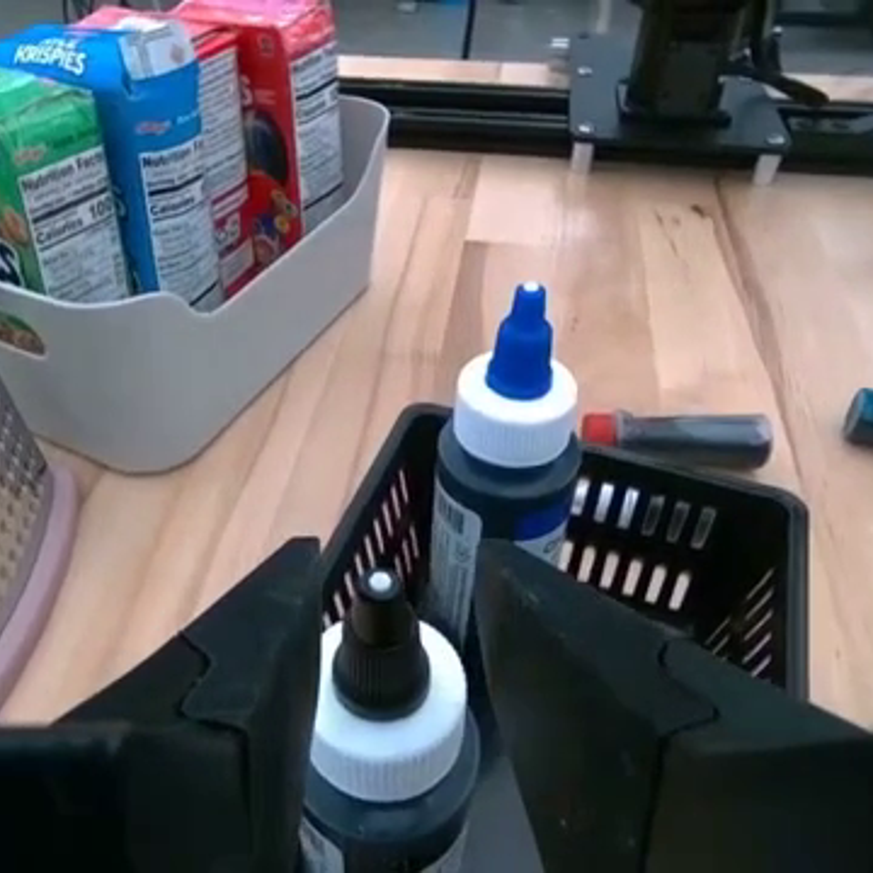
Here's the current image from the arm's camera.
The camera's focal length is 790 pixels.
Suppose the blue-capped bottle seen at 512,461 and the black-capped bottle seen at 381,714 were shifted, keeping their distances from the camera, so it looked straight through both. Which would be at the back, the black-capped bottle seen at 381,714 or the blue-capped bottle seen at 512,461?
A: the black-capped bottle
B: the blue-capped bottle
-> B
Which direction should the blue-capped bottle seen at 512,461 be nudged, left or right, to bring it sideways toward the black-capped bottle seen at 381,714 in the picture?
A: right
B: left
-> B
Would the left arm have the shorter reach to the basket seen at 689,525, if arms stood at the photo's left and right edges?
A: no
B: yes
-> A
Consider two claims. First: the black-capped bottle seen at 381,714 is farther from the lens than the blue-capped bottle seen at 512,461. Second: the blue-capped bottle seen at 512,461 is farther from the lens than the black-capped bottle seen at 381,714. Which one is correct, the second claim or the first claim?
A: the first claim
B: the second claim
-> B
